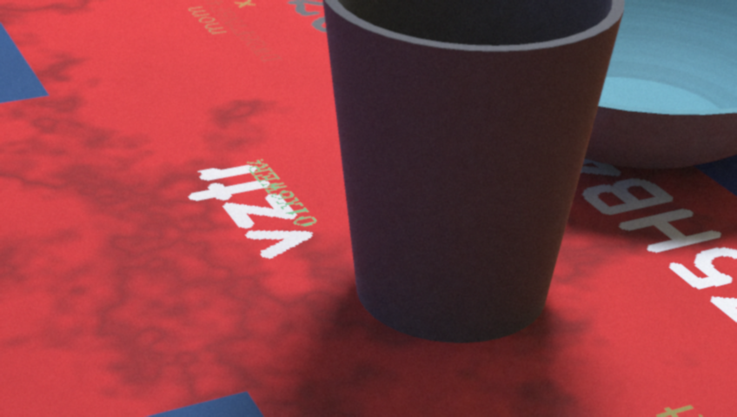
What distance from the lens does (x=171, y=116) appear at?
19.76 inches

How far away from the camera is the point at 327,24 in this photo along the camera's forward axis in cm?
36.3

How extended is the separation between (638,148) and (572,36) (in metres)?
0.112

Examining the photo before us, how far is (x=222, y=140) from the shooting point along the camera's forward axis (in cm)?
48.8

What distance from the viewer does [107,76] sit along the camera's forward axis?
0.529 metres

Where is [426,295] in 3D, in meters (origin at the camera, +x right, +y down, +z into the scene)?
(0.015, 0.023, 0.379)

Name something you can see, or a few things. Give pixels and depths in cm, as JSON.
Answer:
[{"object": "cup", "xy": [463, 151], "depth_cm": 35.0}]

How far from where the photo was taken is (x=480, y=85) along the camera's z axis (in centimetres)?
33.9

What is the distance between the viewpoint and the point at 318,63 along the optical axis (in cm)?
54.6

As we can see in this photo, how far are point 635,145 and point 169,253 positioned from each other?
0.476ft

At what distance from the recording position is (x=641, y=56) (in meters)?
0.538

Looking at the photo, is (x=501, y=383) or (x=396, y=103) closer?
(x=396, y=103)

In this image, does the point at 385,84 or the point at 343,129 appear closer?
the point at 385,84

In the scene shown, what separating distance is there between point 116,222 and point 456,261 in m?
0.119

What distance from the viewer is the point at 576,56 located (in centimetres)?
34.4

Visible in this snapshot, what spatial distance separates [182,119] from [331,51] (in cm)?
14.7

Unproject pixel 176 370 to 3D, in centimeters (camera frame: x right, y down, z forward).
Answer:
(-4.9, 4.1, 37.2)
